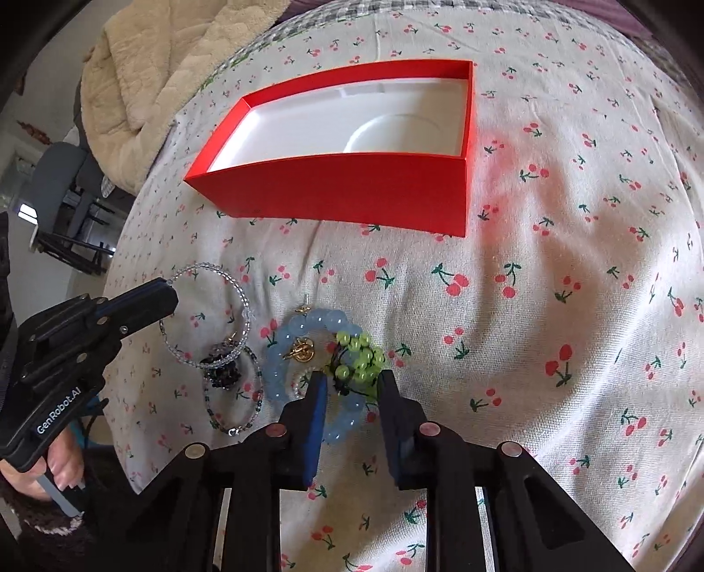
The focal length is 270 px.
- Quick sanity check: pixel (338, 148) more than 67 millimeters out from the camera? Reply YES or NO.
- YES
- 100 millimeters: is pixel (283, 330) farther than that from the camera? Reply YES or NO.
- YES
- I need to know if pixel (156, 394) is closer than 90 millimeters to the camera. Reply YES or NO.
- NO
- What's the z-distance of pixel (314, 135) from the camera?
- around 139 millimeters
